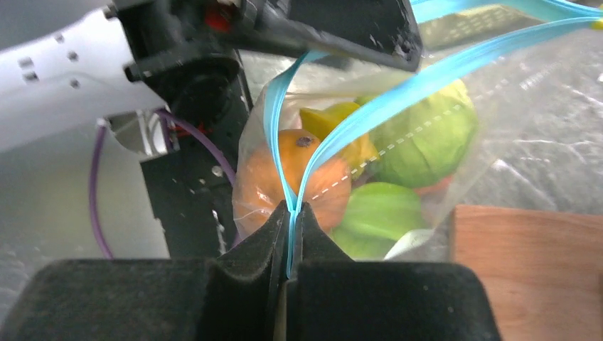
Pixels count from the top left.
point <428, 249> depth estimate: 0.347 m
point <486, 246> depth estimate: 0.337 m
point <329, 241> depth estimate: 0.093 m
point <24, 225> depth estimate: 0.320 m
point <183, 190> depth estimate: 0.333 m
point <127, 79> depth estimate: 0.210 m
